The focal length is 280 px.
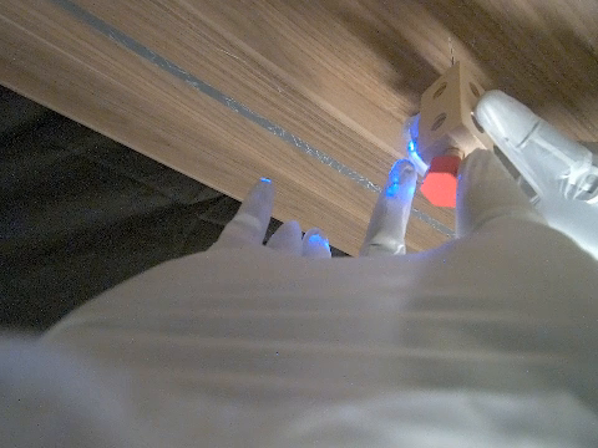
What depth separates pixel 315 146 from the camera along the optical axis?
1.264 feet

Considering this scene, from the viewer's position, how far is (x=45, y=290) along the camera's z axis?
485 millimetres

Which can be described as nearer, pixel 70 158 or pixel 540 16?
pixel 540 16

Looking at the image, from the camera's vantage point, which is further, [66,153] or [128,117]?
[66,153]

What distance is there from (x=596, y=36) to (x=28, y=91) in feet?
2.37

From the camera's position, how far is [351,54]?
0.26 meters

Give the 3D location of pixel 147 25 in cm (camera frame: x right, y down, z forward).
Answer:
(-15.2, -19.0, 32.4)

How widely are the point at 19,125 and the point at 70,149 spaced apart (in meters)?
0.07

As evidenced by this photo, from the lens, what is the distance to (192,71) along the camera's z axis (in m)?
0.35

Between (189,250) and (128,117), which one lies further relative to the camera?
(189,250)

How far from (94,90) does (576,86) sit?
58.0 cm

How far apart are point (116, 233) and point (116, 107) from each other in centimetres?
19.1

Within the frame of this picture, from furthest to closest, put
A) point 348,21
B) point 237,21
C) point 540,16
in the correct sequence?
1. point 237,21
2. point 348,21
3. point 540,16

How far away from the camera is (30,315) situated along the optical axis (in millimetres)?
471

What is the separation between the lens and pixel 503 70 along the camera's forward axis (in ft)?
0.72

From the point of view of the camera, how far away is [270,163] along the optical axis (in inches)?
17.98

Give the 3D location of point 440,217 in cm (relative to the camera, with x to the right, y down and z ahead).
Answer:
(23.2, -1.0, 41.9)

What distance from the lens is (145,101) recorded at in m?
0.43

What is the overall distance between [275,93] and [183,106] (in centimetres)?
15.0

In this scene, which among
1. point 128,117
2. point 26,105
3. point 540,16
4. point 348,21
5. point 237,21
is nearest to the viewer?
point 540,16

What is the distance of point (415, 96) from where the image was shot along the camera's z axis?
0.27 m

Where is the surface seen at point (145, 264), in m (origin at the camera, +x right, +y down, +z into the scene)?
(-0.261, 0.067, 0.534)

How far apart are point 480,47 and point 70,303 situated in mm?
620
